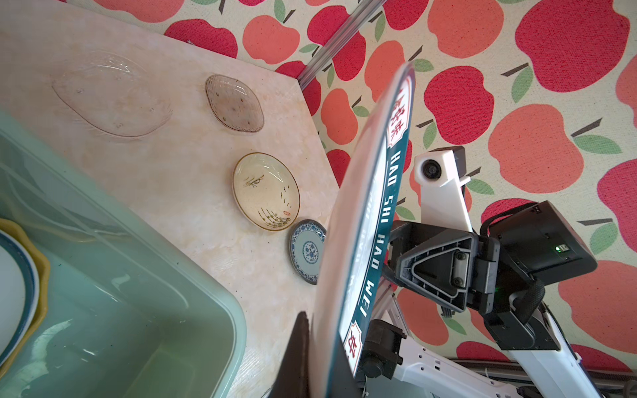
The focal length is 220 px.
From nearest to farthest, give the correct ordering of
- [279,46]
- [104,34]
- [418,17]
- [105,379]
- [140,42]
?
1. [105,379]
2. [104,34]
3. [140,42]
4. [418,17]
5. [279,46]

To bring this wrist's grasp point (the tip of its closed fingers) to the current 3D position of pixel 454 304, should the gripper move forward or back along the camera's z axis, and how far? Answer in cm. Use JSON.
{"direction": "forward", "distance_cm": 9.6}

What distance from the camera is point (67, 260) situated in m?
0.276

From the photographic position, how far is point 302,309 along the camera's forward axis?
49.6 cm

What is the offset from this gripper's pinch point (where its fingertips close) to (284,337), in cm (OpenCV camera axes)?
(-5.8, 21.5, 35.2)

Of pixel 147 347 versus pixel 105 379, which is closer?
pixel 105 379

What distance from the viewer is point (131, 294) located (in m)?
0.278

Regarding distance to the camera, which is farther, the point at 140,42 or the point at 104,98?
the point at 140,42

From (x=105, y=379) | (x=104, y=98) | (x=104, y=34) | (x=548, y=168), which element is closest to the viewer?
(x=105, y=379)

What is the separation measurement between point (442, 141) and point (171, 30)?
72.3cm

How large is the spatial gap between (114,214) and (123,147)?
25.7cm

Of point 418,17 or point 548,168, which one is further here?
point 418,17

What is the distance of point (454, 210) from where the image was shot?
22.9cm

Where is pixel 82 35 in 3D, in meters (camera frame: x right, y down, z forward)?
(-0.397, -0.256, 0.381)

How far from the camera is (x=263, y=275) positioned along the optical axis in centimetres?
46.1

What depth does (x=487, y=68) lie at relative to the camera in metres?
0.529

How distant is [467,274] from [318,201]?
0.491m

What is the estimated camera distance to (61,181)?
0.546 feet

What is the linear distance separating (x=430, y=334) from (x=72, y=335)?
2.764ft

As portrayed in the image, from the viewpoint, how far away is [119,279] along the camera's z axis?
0.262m

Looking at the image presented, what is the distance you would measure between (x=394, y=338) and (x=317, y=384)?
467mm

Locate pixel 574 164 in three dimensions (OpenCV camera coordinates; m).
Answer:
(0.545, -0.060, 0.464)

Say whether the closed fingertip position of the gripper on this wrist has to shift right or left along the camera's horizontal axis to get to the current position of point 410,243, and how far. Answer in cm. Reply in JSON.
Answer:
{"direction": "right", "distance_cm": 10.7}

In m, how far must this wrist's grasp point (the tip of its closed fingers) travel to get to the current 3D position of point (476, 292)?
0.182

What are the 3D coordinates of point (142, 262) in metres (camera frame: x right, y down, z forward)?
(-0.161, 0.059, 0.210)

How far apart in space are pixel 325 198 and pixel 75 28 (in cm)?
60.8

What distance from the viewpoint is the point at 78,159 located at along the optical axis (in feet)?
1.061
